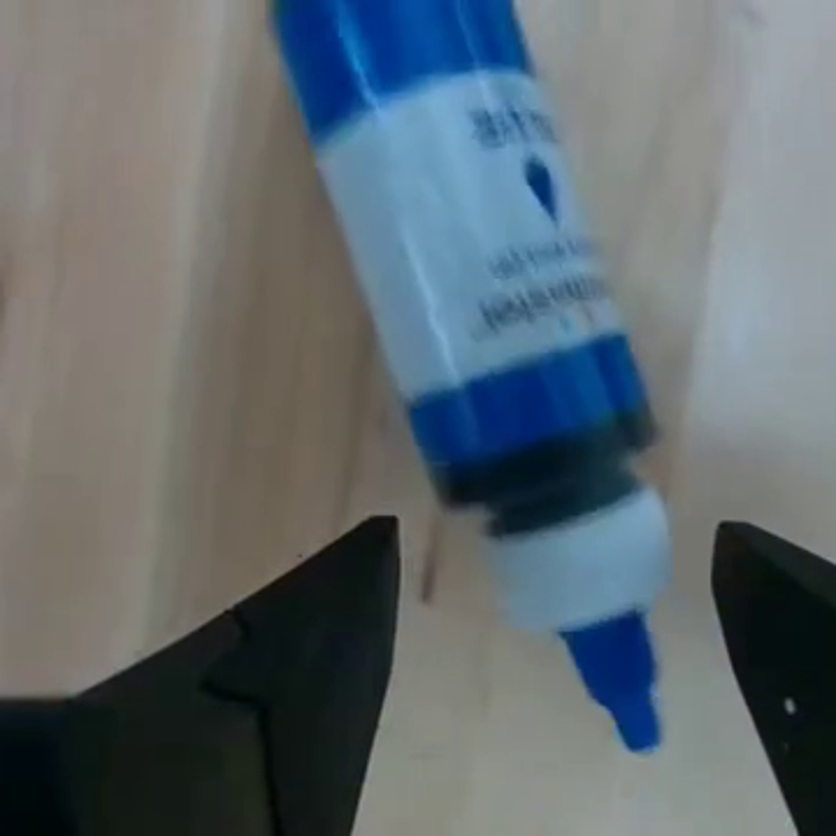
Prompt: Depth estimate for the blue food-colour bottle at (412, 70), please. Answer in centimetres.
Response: 9.3cm

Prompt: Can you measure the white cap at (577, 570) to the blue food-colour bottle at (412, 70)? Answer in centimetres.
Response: 6.6cm

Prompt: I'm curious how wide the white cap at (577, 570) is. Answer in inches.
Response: 0.6in

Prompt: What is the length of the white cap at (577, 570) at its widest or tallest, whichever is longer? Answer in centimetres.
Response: 2.4cm

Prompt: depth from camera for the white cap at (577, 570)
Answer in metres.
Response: 0.098m

